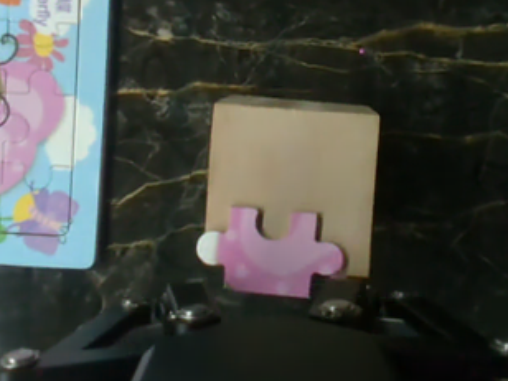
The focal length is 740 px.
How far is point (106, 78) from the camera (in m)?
0.32
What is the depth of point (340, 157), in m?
0.26
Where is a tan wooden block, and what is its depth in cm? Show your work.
Location: (294, 147)
Edges: (209, 178), (373, 192)
Span in pixels = √((373 - 209)² + (192 - 178)²) = 165 px
Physical span ≈ 5.8 cm
Depth = focal length × physical span / span in pixels = 740 × 5.8 / 165 = 26.0 cm
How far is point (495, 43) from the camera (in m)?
0.32
